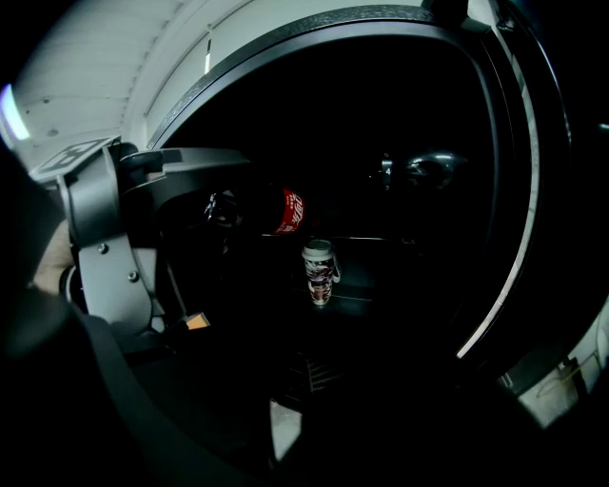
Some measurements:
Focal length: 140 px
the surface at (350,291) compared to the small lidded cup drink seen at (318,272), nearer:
The small lidded cup drink seen at (318,272)
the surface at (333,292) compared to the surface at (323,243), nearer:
The surface at (323,243)
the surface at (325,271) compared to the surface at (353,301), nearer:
The surface at (325,271)
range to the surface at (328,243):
380 millimeters
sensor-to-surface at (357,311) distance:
432 millimeters
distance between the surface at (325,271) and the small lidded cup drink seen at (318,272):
20 millimeters
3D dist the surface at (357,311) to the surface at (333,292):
103 millimeters
